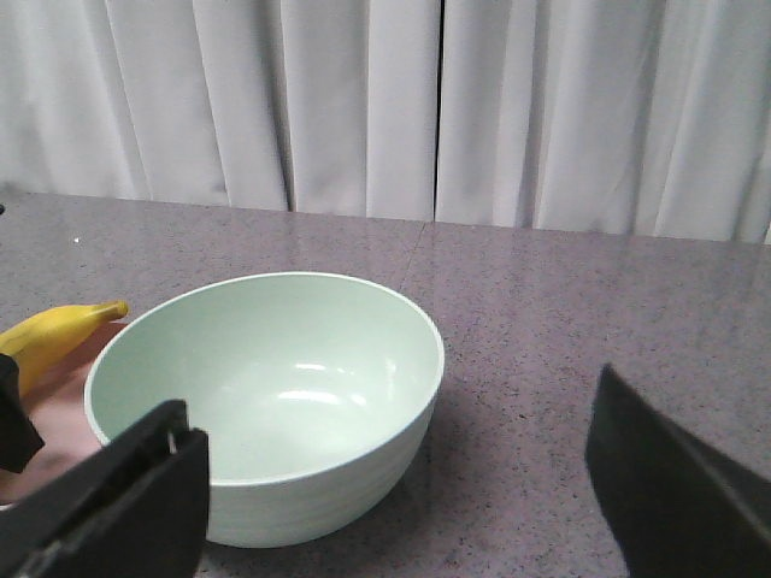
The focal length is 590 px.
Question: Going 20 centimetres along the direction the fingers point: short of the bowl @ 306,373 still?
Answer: yep

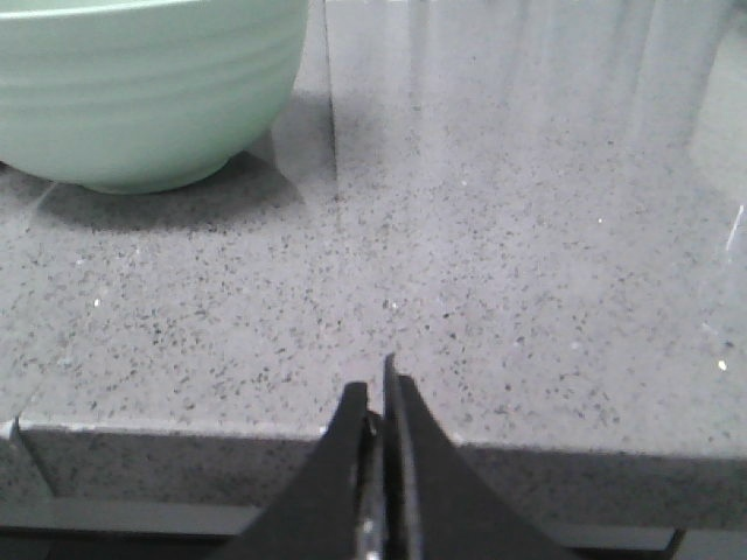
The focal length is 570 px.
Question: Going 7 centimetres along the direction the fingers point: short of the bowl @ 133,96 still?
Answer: yep

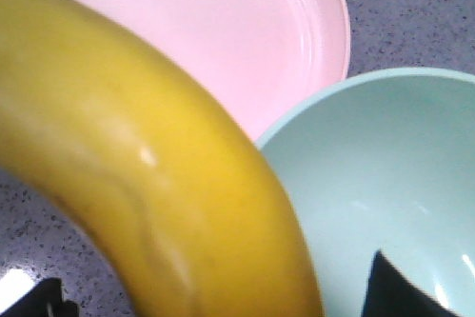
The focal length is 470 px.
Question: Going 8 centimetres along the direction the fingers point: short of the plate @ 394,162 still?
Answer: yep

